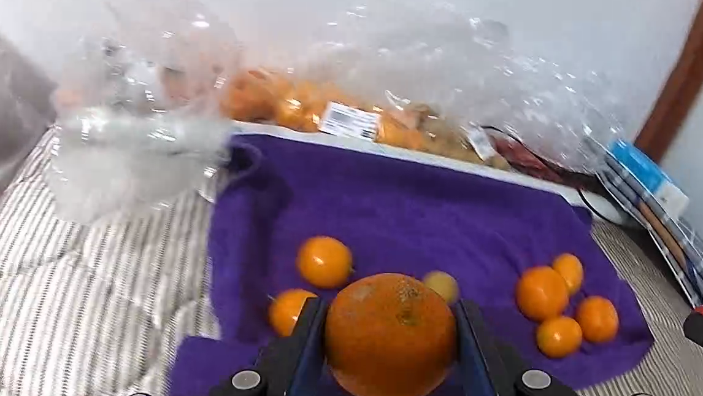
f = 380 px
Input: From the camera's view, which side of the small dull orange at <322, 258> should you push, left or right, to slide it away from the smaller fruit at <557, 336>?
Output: Right
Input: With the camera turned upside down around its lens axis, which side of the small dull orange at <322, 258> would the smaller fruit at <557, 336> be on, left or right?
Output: Left
